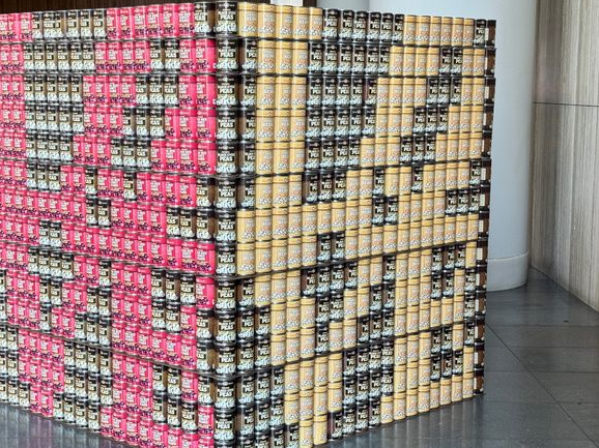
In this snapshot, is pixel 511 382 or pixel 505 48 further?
pixel 505 48

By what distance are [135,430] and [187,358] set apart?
1.89 ft

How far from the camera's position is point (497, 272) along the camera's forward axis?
29.2 ft

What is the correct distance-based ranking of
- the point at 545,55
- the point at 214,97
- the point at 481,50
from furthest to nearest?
the point at 545,55
the point at 481,50
the point at 214,97

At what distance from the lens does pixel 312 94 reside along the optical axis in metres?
4.91

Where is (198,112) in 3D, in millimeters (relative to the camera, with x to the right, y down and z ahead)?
(-439, -486, 4631)

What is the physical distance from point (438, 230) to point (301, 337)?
44.1 inches

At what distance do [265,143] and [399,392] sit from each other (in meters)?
1.65

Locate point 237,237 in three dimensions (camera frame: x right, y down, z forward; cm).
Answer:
(-27, 6, 468)

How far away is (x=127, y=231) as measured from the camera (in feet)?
16.5

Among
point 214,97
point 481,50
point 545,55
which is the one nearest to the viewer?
point 214,97

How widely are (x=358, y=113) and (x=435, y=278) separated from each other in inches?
42.6

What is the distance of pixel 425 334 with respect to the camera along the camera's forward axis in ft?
18.6

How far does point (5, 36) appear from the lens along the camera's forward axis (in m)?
5.53

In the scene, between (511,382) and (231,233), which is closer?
(231,233)

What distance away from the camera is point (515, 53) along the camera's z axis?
879cm

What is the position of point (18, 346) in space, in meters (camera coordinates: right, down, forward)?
(-1.50, 0.65, 5.69)

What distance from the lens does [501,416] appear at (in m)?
5.67

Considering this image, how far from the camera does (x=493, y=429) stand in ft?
17.9

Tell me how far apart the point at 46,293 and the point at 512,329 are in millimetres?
3548

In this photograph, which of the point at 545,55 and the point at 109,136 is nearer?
the point at 109,136

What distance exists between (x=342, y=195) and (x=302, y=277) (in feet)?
1.52

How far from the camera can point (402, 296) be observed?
18.2ft
